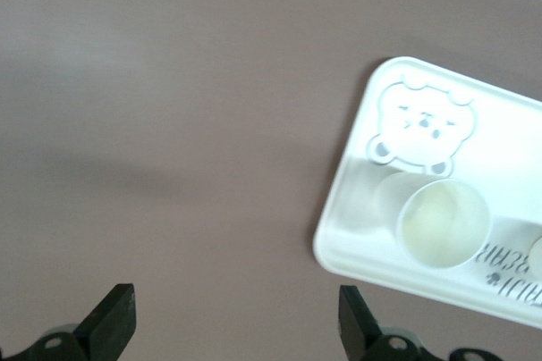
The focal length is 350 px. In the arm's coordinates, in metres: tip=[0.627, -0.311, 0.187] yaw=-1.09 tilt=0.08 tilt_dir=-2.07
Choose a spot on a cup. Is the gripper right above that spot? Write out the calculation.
Cup: at (437, 217)
Going straight down, the gripper lands at: (240, 206)
Offset right in the picture ≈ 0.199 m
Offset up in the picture ≈ -0.015 m
Picture right, in the arm's axes = (cos(yaw), sin(yaw)) = (cos(-1.09), sin(-1.09)) = (0.462, -0.887)
Picture up, in the arm's axes = (-sin(yaw), cos(yaw)) = (0.887, 0.462)
Move = offset right × picture right + offset up × picture up = 0.199 × (0.462, -0.887) + (-0.015) × (0.887, 0.462) = (0.079, -0.183) m
Target = tip + move = (0.627, -0.311) + (0.079, -0.183) = (0.706, -0.494) m
Length of the move = √(0.079² + (-0.183)²) = 0.199 m
Lined up (within 0.02 m)? 0.199 ≥ 0.02, so no
